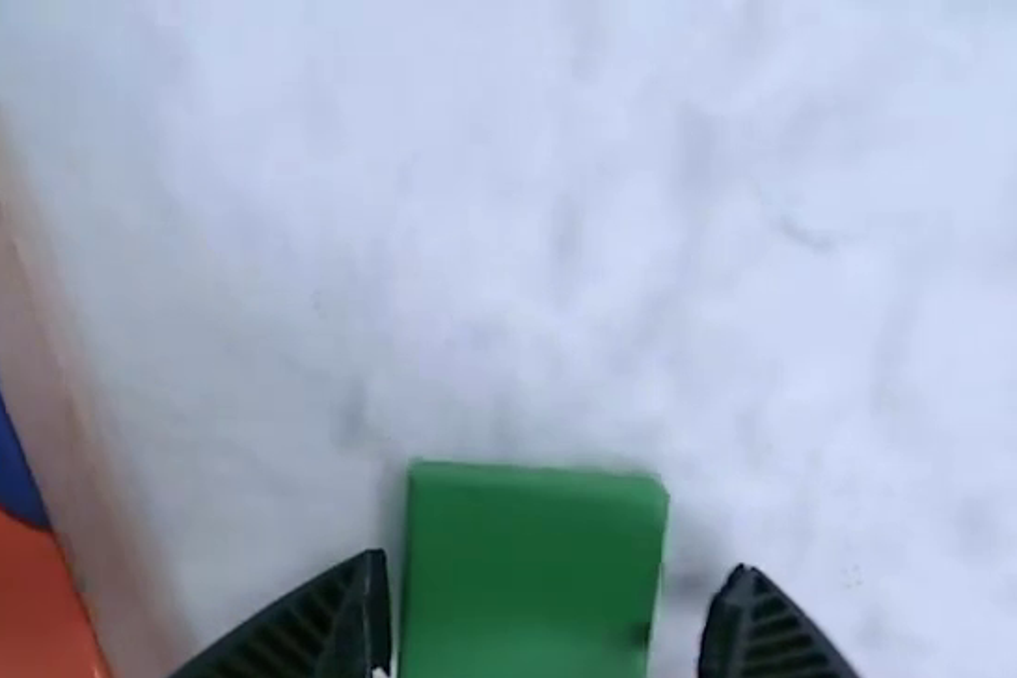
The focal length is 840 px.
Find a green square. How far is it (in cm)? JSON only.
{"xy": [529, 583], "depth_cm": 11.7}
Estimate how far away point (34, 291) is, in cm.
11.1
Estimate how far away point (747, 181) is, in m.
0.11
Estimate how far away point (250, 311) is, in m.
0.12
